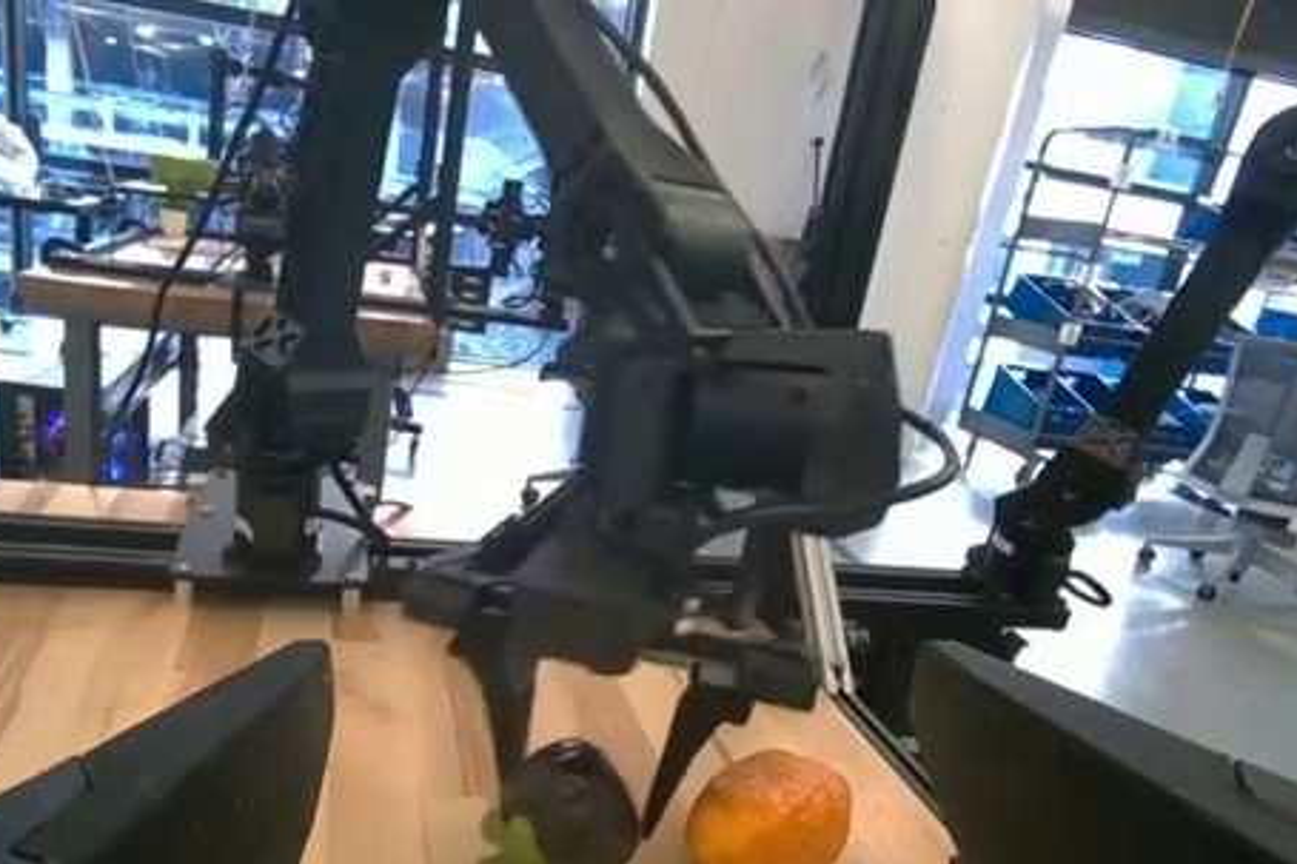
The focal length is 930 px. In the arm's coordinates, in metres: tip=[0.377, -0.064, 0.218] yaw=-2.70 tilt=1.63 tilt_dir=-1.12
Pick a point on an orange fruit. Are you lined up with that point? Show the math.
Orange fruit: pixel (771, 822)
Spot straight below the gripper: below the picture
Gap right in the picture ≈ 0.104 m
Gap up in the picture ≈ 0.247 m
Picture right, in the arm's axes = (cos(yaw), sin(yaw)) = (cos(-2.70), sin(-2.70)) = (-0.904, -0.427)
Picture up, in the arm's axes = (-sin(yaw), cos(yaw)) = (0.427, -0.904)
Move = gap right × picture right + gap up × picture up = 0.104 × (-0.904, -0.427) + 0.247 × (0.427, -0.904) = (0.011, -0.268) m
New position = tip + move = (0.377, -0.064) + (0.011, -0.268) = (0.388, -0.332) m
Length of the move = √(0.011² + (-0.268)²) = 0.268 m
Lined up (within 0.02 m)? 0.268 ≥ 0.02, so no
